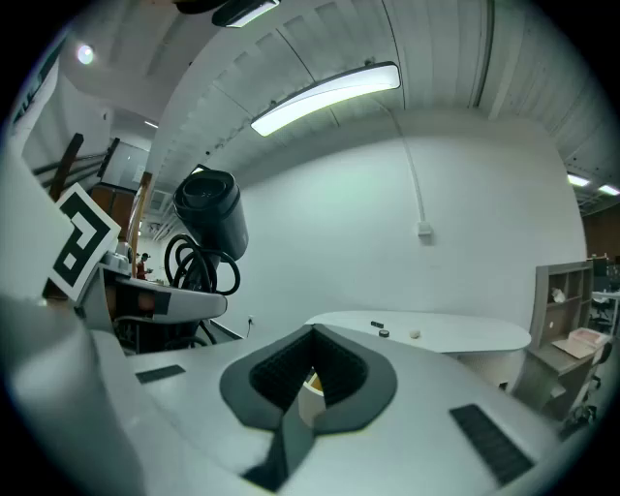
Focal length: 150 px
**Question:** What's the depth to the spot at (x=368, y=248)?
[a] 496 cm
[b] 50 cm
[c] 107 cm
[d] 231 cm
**Answer:** [c] 107 cm

**Question:** Depth reading at the spot at (x=339, y=127)?
[a] 31 cm
[b] 15 cm
[c] 64 cm
[d] 131 cm
**Answer:** [d] 131 cm

**Question:** the depth at the spot at (x=292, y=264)?
[a] 139 cm
[b] 269 cm
[c] 37 cm
[d] 72 cm
**Answer:** [a] 139 cm

**Question:** How far away from the viewer does the spot at (x=327, y=176) sit?
[a] 131 cm
[b] 221 cm
**Answer:** [a] 131 cm

**Question:** Please compute the straight-line distance between the spot at (x=339, y=127) and the spot at (x=338, y=239).
[a] 78 cm
[b] 49 cm
[c] 126 cm
**Answer:** [c] 126 cm

**Question:** How far is the spot at (x=356, y=213) from where the picture was taken?
[a] 114 cm
[b] 165 cm
[c] 237 cm
[d] 342 cm
**Answer:** [a] 114 cm

